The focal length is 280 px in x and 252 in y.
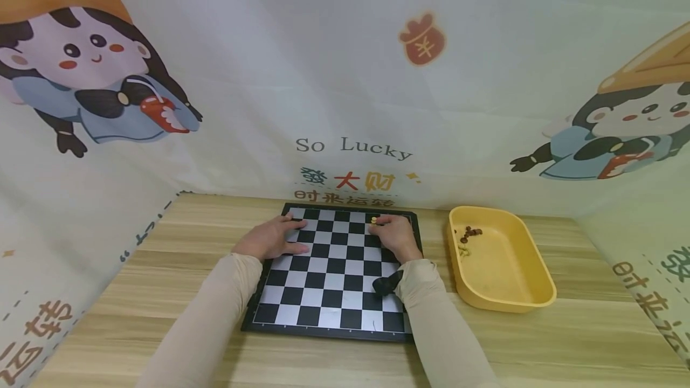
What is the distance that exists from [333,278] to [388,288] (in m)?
0.109

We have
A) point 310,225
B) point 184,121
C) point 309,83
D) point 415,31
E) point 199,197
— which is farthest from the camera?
point 199,197

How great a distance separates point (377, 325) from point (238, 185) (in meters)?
0.460

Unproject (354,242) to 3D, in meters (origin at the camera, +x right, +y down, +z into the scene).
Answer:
(0.003, 0.117, 0.592)

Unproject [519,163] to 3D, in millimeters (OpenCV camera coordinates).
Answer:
(304, -60, 511)

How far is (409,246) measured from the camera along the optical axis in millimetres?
492

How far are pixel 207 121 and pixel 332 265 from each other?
0.376 m

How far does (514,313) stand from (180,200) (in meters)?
0.769

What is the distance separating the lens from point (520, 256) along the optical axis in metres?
0.577

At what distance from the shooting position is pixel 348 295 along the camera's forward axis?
1.640ft

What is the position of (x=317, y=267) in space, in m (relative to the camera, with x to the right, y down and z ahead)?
(-0.069, 0.162, 0.538)

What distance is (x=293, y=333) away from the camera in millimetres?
451

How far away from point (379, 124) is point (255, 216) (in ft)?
1.273

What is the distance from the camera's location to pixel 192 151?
582mm

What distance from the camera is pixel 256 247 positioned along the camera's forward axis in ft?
1.466

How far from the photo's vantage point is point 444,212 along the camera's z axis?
702 millimetres

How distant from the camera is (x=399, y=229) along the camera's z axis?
526 millimetres

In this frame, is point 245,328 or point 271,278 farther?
point 271,278

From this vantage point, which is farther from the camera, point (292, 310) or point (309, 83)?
point (292, 310)

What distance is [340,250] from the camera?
1.877 feet

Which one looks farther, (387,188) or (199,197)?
(199,197)

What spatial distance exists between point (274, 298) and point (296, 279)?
5.2 centimetres

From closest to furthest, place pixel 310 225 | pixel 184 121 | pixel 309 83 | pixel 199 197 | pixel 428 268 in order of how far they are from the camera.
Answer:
1. pixel 309 83
2. pixel 428 268
3. pixel 184 121
4. pixel 310 225
5. pixel 199 197
